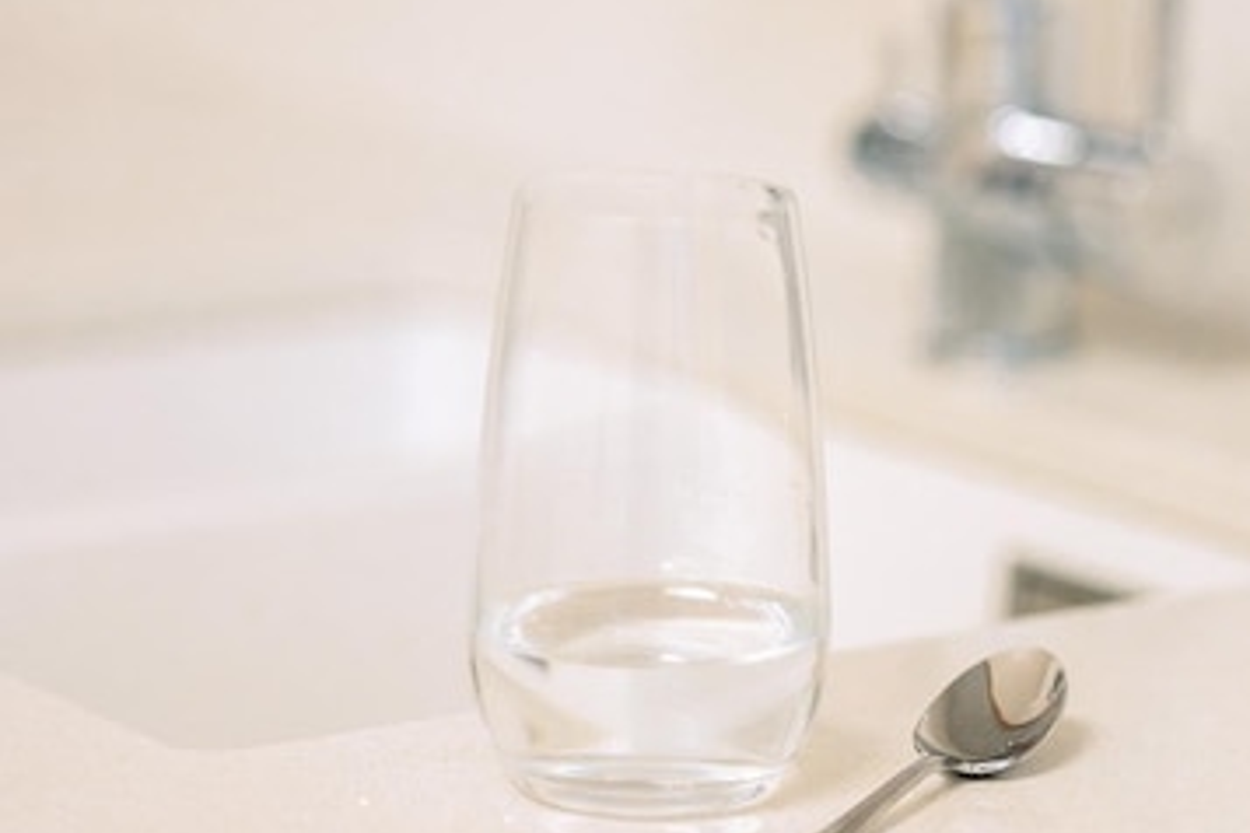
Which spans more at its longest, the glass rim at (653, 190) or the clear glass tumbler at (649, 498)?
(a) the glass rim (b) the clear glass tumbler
b
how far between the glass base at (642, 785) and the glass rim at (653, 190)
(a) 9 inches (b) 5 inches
b
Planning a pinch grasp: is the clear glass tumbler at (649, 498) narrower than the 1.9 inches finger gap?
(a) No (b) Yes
a
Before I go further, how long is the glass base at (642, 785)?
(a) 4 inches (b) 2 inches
b
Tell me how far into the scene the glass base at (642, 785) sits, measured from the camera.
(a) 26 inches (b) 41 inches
b
